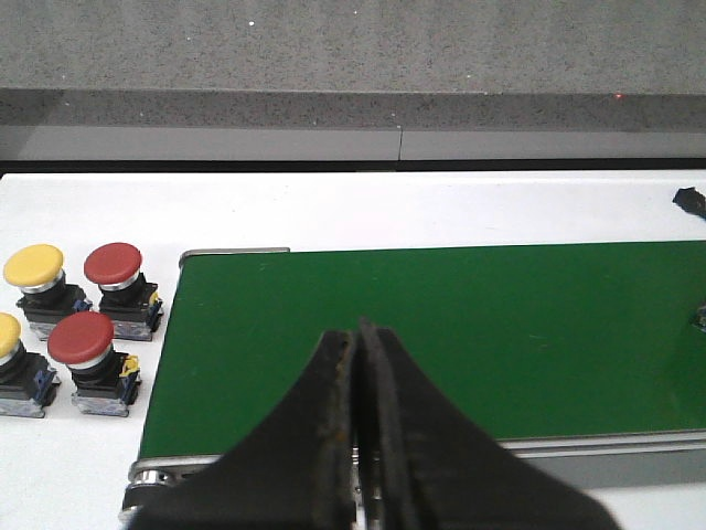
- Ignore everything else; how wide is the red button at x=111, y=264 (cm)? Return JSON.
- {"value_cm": 3.7}
